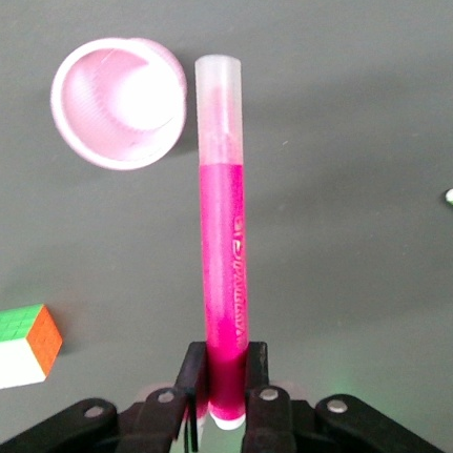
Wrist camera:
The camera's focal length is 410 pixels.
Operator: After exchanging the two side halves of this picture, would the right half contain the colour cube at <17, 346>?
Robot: yes
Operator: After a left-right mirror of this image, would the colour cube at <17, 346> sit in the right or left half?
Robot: right
